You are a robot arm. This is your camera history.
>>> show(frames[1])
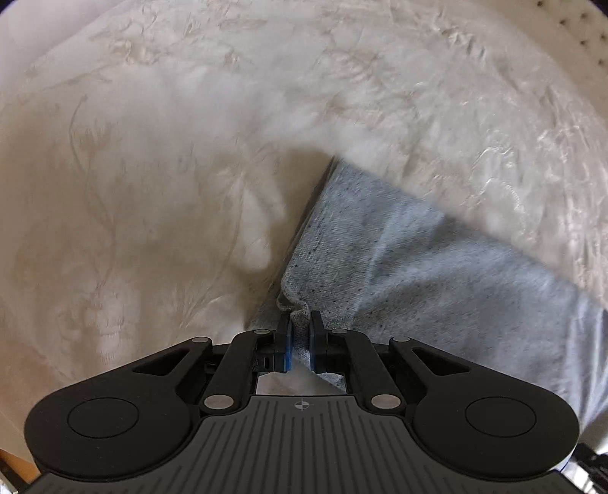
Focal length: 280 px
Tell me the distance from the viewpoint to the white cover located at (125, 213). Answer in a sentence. That's 0.15 m.
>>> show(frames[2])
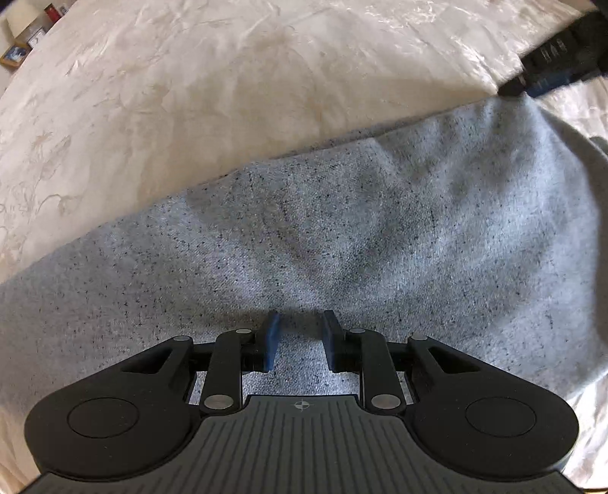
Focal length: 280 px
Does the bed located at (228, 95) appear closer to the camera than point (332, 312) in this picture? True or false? False.
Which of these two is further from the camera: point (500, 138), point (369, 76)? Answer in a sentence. Point (369, 76) is more distant.
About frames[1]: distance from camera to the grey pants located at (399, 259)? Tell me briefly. 0.16 m.
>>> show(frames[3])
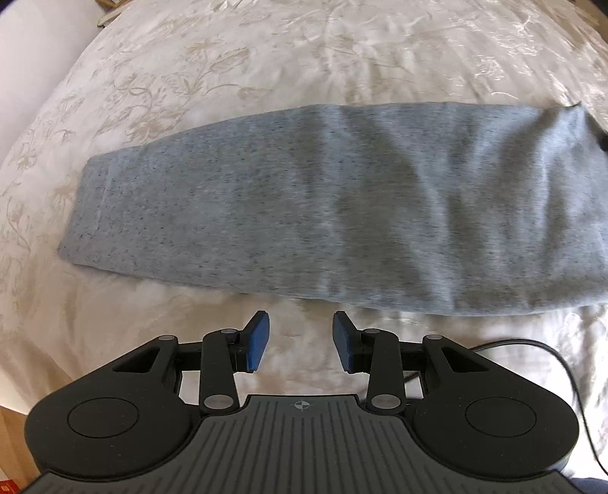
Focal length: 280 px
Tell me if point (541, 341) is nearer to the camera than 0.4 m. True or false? True.
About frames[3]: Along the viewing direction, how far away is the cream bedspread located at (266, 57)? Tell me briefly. About 0.30 m.
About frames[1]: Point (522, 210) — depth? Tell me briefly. Somewhere near 0.19 m.
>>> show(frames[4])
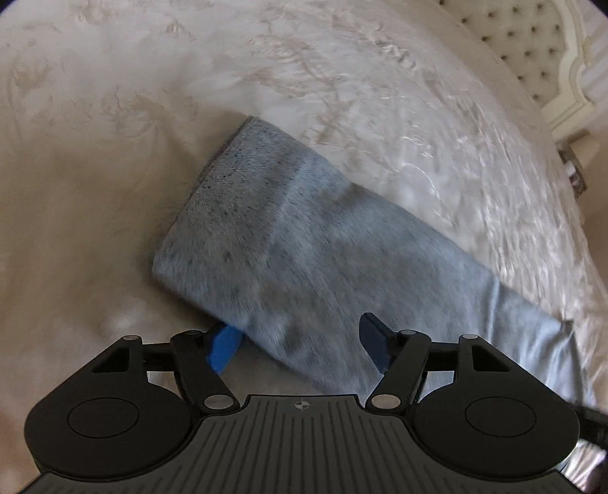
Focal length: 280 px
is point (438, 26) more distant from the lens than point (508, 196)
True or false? True.
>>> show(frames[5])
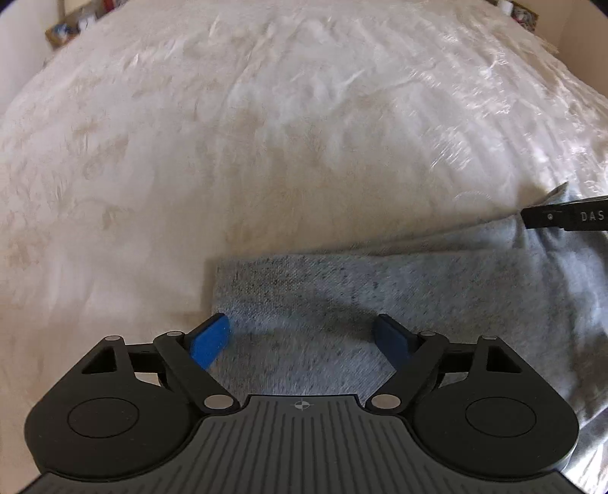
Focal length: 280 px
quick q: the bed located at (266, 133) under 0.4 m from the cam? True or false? True.
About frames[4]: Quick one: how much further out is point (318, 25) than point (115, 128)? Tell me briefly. Just about 0.16 m.
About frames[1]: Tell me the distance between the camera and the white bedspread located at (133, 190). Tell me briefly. Looks like 0.16 m.
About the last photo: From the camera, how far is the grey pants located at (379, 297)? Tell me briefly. 0.15 m, roughly.
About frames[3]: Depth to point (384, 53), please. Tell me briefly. Maybe 0.27 m.
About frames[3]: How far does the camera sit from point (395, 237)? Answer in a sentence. It's 0.20 m away.
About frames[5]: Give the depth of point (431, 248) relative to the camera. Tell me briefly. Approximately 0.16 m.
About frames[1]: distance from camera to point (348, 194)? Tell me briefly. Somewhere near 0.16 m.
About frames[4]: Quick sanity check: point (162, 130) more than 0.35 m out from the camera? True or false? False.
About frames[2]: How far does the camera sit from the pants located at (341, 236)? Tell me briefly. 0.16 m from the camera.
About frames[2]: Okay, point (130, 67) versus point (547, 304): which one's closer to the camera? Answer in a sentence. Point (547, 304) is nearer.
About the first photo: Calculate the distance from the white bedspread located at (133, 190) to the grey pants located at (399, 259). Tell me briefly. approx 0.17 m
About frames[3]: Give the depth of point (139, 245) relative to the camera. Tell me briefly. Roughly 0.24 m.
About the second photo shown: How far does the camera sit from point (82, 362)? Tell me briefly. 0.15 m or so.
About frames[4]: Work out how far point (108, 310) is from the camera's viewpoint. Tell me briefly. 0.12 m or so.
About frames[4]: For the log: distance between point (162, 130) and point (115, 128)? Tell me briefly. Close to 0.04 m.
